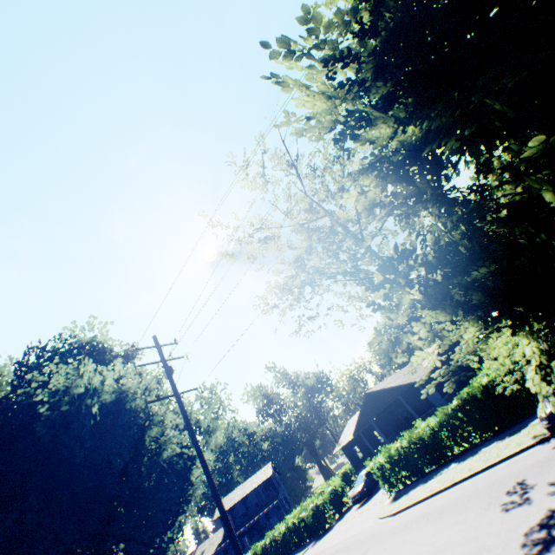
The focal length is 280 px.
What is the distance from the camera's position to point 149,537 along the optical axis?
2288cm

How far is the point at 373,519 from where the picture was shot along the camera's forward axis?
17.1m

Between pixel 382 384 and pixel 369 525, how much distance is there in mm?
14683

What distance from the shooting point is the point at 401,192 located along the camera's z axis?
2.97 m

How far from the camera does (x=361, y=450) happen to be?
3750 cm

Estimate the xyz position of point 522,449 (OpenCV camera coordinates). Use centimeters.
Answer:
(956, 672, 1083)

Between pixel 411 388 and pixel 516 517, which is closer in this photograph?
pixel 516 517

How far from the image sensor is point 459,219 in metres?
2.26

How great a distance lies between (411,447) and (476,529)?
1062cm

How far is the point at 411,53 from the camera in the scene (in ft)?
6.63

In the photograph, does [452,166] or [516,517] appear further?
[516,517]

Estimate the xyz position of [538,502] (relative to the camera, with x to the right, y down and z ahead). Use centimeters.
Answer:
(705, 609, 751)

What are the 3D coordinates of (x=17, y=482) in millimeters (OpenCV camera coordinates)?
(-13549, 10699, 14477)

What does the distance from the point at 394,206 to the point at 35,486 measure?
23267 millimetres

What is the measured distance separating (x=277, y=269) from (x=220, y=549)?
4508 centimetres

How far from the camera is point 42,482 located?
51.2 feet

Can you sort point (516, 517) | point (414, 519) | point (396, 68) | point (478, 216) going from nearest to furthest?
point (478, 216) → point (396, 68) → point (516, 517) → point (414, 519)

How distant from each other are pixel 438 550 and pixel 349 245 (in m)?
21.6

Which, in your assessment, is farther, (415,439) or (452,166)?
(415,439)

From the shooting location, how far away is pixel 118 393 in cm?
1892

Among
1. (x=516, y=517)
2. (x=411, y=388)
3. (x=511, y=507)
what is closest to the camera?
(x=516, y=517)

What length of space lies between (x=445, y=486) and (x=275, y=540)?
25603mm

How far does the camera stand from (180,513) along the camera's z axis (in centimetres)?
2227
